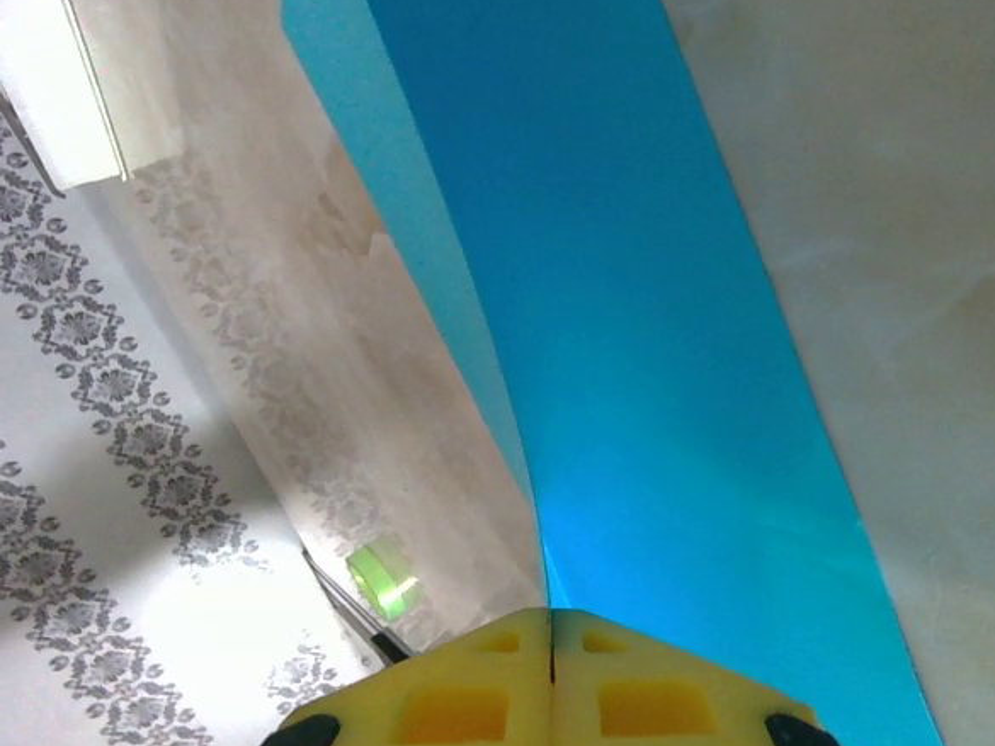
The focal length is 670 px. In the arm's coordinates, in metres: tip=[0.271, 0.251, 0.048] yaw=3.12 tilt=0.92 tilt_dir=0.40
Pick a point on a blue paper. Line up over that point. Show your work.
Blue paper: at (698, 512)
Going straight down, the gripper lands at: (701, 517)
Gap right in the picture ≈ -0.001 m
Gap up in the picture ≈ 0.000 m
Picture right, in the arm's axes = (cos(yaw), sin(yaw)) = (cos(3.12), sin(3.12)) = (-1.000, 0.022)
Picture up, in the arm's axes = (-sin(yaw), cos(yaw)) = (-0.022, -1.000)
Move = gap right × picture right + gap up × picture up = -0.001 × (-1.000, 0.022) + 0.000 × (-0.022, -1.000) = (0.001, 0.000) m
Target = tip + move = (0.271, 0.251) + (0.001, 0.000) = (0.272, 0.251) m
Length of the move = √(0.001² + 0.000²) = 0.001 m
Lined up before moving (within 0.02 m)? 0.001 < 0.02, so yes
